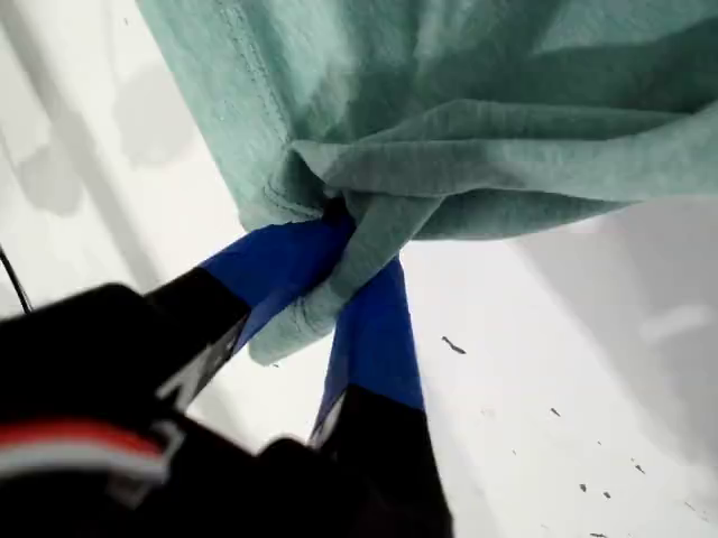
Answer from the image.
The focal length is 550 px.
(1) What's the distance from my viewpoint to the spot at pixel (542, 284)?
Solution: That's 8 in.
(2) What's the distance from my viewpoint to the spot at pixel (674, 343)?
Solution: That's 7 in.
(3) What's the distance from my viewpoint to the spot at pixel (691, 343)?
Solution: That's 7 in.
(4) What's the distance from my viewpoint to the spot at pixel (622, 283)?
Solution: That's 7 in.
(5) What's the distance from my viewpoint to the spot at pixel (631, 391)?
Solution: That's 8 in.
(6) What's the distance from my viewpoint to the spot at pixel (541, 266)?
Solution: That's 8 in.
